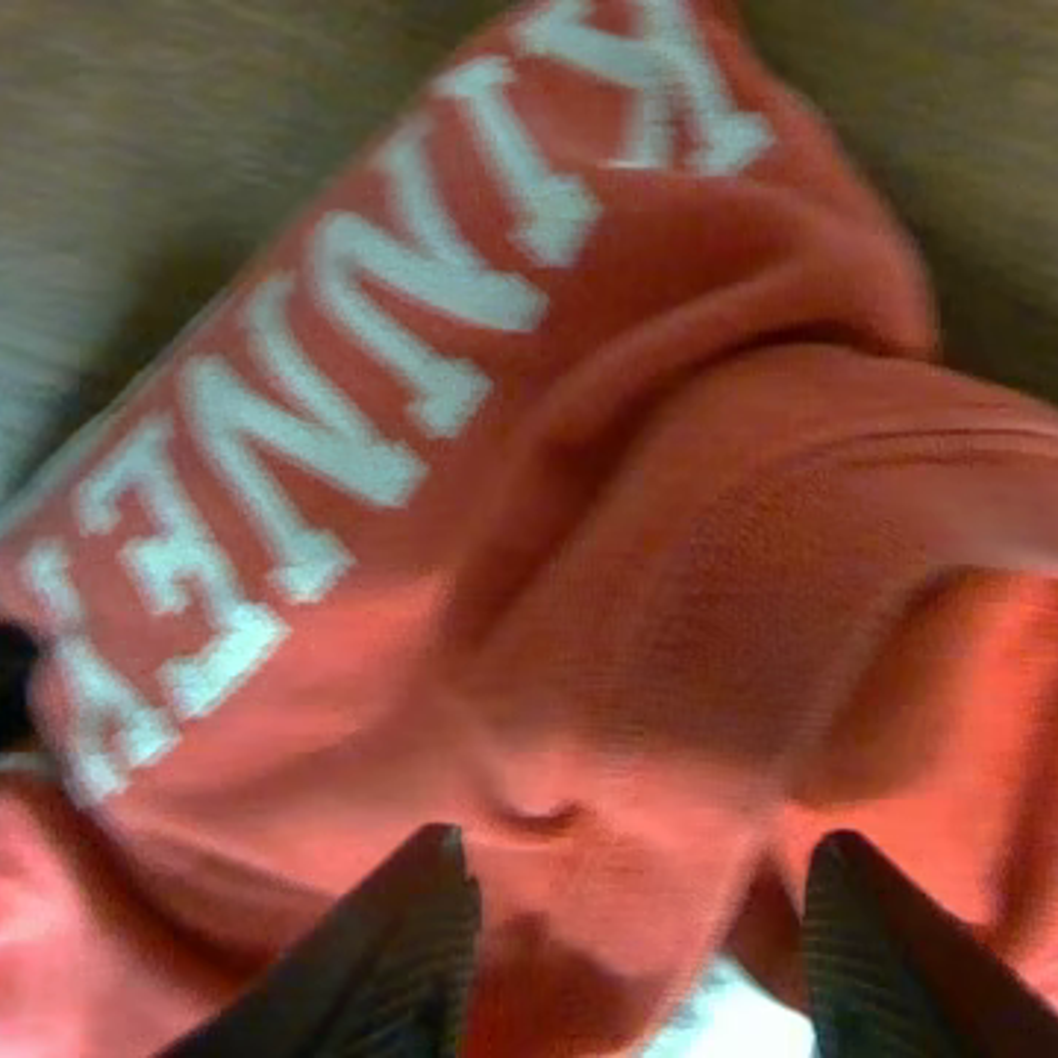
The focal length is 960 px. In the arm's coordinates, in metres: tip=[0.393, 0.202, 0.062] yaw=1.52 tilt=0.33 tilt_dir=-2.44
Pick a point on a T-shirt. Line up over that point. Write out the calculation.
T-shirt: pixel (548, 545)
Going straight down, the gripper lands at: (663, 809)
Error right in the image: about -0.017 m
Error up in the image: about 0.027 m
Image right, in the arm's axes = (cos(yaw), sin(yaw)) = (cos(1.52), sin(1.52)) = (0.051, 0.999)
Image up, in the arm's axes = (-sin(yaw), cos(yaw)) = (-0.999, 0.051)
Move = error right * image right + error up * image up = -0.017 * (0.051, 0.999) + 0.027 * (-0.999, 0.051) = (-0.028, -0.016) m
New position = tip + move = (0.393, 0.202) + (-0.028, -0.016) = (0.365, 0.186) m
Length of the move = sqrt((-0.028)^2 + (-0.016)^2) = 0.032 m
Lined up before moving (within 0.02 m)? 0.032 >= 0.02, so no
